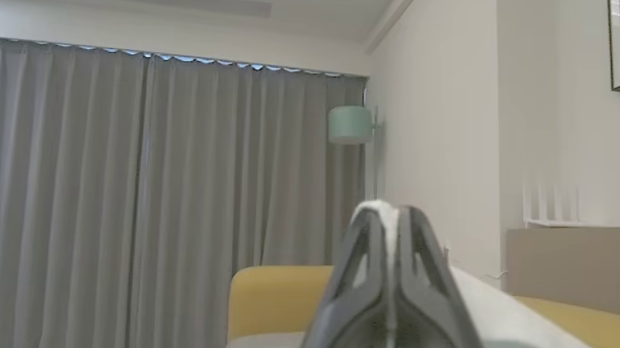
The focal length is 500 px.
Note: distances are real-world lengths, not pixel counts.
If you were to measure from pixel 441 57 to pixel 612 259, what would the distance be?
146.9 centimetres

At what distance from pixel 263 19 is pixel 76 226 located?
1.86 m

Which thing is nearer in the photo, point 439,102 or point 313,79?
point 439,102

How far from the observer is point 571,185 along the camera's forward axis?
180.2cm

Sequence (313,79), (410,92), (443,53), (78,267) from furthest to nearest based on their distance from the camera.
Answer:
(313,79) > (78,267) > (410,92) > (443,53)

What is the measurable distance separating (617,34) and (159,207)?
9.550ft

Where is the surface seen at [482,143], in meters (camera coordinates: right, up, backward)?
(0.701, 0.125, -1.957)

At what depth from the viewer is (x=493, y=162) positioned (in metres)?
1.86

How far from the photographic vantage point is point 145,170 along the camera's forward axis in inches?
138.97

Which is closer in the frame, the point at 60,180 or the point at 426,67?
the point at 426,67

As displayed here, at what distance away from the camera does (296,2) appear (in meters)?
3.39

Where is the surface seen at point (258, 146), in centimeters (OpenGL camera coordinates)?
(-34.9, 19.5, -367.7)

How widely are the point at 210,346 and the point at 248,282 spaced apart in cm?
100.7

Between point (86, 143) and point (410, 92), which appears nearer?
point (410, 92)

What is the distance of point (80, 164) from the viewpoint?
11.449 feet

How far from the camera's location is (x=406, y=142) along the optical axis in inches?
113.16

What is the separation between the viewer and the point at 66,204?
3445 millimetres

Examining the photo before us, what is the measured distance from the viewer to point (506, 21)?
1904 mm

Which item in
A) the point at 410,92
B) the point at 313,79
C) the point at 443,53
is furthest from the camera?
the point at 313,79

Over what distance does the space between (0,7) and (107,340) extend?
2.26 metres

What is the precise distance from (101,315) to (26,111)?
1398 millimetres

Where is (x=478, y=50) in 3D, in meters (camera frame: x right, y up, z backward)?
(0.710, 0.523, -2.036)

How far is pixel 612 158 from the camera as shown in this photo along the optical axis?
158.5 cm
